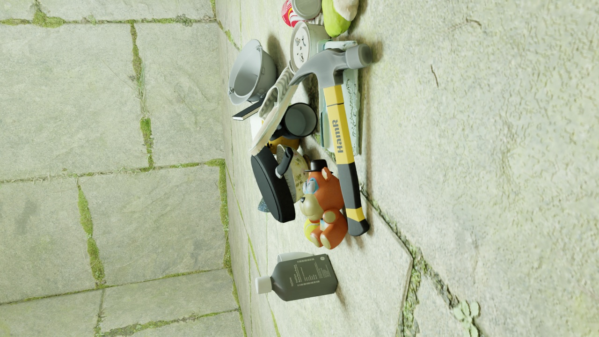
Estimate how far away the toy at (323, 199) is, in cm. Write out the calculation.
Endpoints: (313, 160), (329, 249)
Physical span ≈ 17.9 cm
Span in the image = √((329 - 313)² + (249 - 160)²) = 90 px
Focal length ≈ 430 px
Distance from the camera = focal length · physical span / span in the image = 430 · 17.9 / 90 = 85.5 cm
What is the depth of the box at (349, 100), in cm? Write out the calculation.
Endpoints: (330, 40), (333, 153)
Physical span ≈ 20.4 cm
Span in the image = √((333 - 330)² + (153 - 40)²) = 113 px
Distance from the camera = focal length · physical span / span in the image = 430 · 20.4 / 113 = 77.6 cm
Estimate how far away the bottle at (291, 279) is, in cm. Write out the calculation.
Endpoints: (255, 284), (334, 271)
Physical span ≈ 18.0 cm
Span in the image = √((334 - 255)² + (284 - 271)²) = 80 px
Distance from the camera = focal length · physical span / span in the image = 430 · 18.0 / 80 = 96.8 cm
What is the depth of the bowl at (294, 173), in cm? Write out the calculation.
Endpoints: (278, 144), (300, 199)
Physical span ≈ 14.1 cm
Span in the image = √((300 - 278)² + (199 - 144)²) = 59 px
Distance from the camera = focal length · physical span / span in the image = 430 · 14.1 / 59 = 102.8 cm
